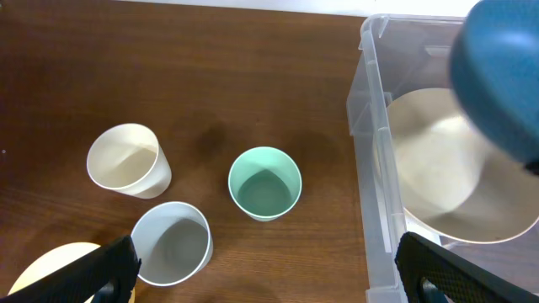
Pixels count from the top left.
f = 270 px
- How far is it from the fingertips to the white cup at pixel (171, 236)? Tell me briefly.
- Looks like 281 millimetres.
